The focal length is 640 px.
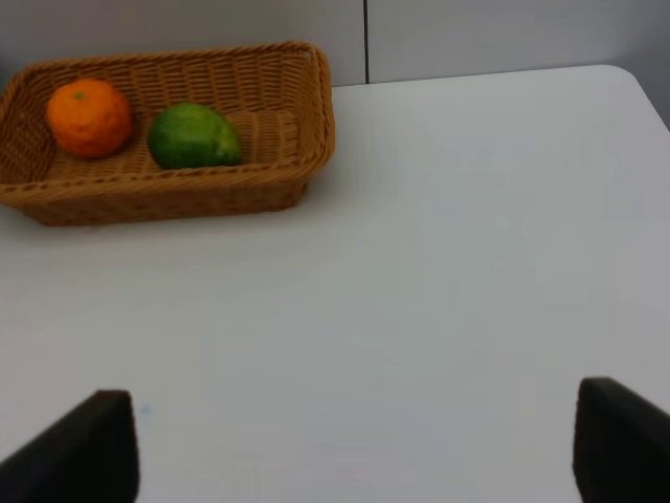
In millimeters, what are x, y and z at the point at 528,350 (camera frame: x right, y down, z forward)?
(135, 69, 455)

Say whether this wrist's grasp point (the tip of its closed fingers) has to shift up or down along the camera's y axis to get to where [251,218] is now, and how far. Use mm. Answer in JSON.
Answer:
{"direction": "up", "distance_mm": 60}

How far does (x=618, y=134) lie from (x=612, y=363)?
27.4 centimetres

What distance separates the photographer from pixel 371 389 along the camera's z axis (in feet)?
1.439

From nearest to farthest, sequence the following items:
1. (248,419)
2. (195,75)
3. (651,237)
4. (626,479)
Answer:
(626,479) → (248,419) → (651,237) → (195,75)

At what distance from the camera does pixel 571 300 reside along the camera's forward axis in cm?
48.5

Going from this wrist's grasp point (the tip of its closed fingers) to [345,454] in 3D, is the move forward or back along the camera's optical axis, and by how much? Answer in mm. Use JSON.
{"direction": "forward", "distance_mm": 287}

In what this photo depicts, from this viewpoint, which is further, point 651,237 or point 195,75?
point 195,75

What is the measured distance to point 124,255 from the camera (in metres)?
0.538

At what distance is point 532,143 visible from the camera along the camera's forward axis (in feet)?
2.035

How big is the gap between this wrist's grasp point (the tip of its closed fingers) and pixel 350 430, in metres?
0.310

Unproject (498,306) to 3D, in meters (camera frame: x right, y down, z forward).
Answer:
(0.122, 0.041, 0.483)

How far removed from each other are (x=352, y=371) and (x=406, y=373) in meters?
0.038

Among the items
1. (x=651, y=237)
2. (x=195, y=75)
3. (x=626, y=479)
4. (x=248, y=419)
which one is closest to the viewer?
(x=626, y=479)

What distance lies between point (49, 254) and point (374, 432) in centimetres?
31.7

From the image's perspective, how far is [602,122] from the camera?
25.13 inches

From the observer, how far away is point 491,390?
43.4cm

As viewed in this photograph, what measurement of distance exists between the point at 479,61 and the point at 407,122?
11.9 cm

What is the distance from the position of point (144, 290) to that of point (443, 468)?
267 millimetres

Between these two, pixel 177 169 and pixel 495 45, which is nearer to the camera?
pixel 177 169

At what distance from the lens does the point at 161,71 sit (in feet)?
2.112

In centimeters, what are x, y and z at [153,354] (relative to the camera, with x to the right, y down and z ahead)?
(-13.4, 7.4, 46.7)

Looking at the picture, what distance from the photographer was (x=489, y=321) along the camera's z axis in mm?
474

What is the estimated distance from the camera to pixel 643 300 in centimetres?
48.2

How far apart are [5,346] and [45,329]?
0.095 ft

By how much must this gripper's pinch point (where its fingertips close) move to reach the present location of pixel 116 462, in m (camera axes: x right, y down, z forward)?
(-0.040, 0.006, -0.010)

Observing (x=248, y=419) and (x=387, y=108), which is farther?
(x=387, y=108)
